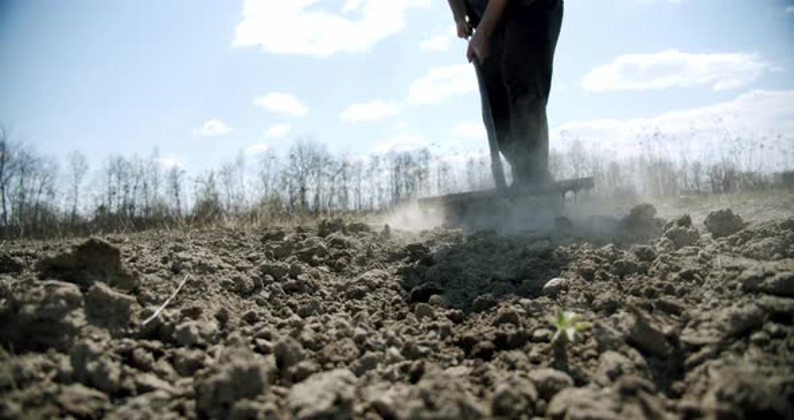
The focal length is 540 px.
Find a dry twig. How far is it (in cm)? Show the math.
Location: (167, 300)
Edges: (144, 325), (189, 275)
Size in pixels = √((189 − 144)² + (325 − 275)²) = 67 px
Physical size ≈ 8.0 cm
Distance from the camera = focal length × physical size ÷ size in pixels = 540 × 8.0 ÷ 67 = 64.5 cm
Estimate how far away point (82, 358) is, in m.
0.537
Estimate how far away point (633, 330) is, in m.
0.572
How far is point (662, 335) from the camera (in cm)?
55.8
